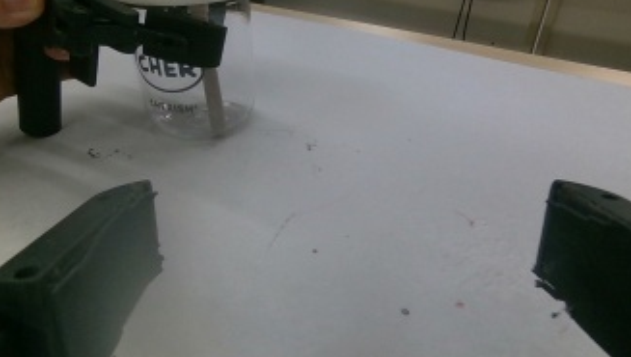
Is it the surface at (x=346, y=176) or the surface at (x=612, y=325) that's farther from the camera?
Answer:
surface at (x=346, y=176)
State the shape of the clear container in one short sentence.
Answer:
The clear container is roughly cylindrical.
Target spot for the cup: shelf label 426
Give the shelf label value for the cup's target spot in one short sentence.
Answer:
The cup's target spot is shelf label 426.
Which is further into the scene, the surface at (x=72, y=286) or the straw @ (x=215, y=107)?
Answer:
straw @ (x=215, y=107)
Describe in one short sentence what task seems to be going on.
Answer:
A hand at the upper left seems to be holding a black device by a clear cup, perhaps to grip or move the cup.
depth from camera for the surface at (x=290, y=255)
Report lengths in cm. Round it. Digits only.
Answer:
19
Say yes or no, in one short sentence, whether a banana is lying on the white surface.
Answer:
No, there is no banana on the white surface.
